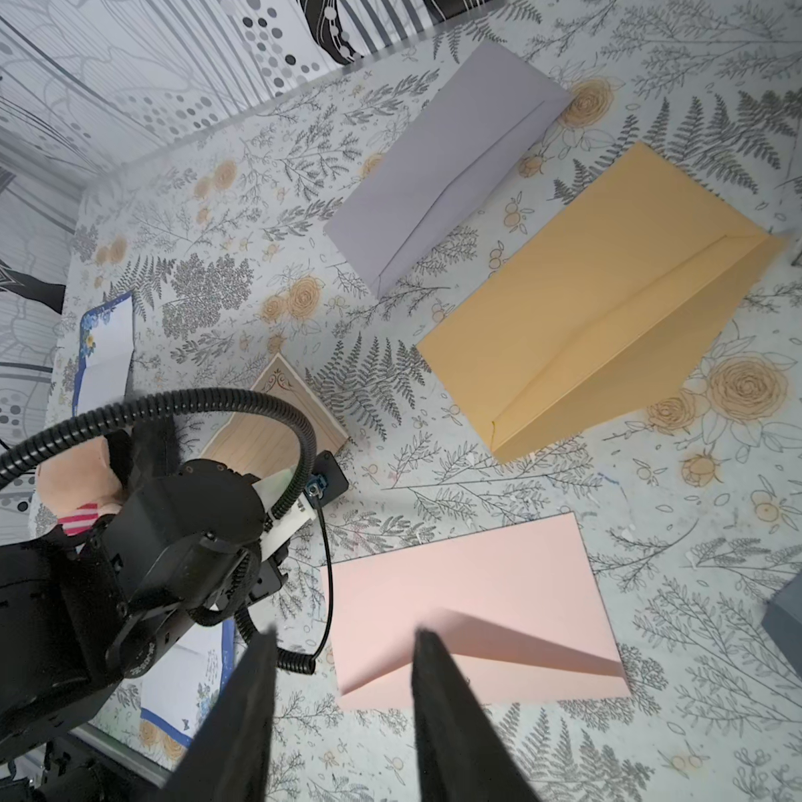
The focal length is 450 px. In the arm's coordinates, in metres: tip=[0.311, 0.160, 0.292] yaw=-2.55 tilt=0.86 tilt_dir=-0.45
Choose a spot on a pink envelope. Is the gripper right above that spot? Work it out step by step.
Pink envelope: pixel (503, 589)
Going straight down, the gripper lands at: (536, 563)
Error right in the image ≈ -0.025 m
Error up in the image ≈ -0.017 m
Image right, in the arm's axes = (cos(yaw), sin(yaw)) = (cos(-2.55), sin(-2.55)) = (-0.830, -0.558)
Image up, in the arm's axes = (-sin(yaw), cos(yaw)) = (0.558, -0.830)
Move = error right × image right + error up × image up = -0.025 × (-0.830, -0.558) + (-0.017) × (0.558, -0.830) = (0.011, 0.028) m
Target = tip + move = (0.311, 0.160) + (0.011, 0.028) = (0.322, 0.188) m
Distance to move = √(0.011² + 0.028²) = 0.030 m
Lined up (within 0.02 m)? 0.030 ≥ 0.02, so no
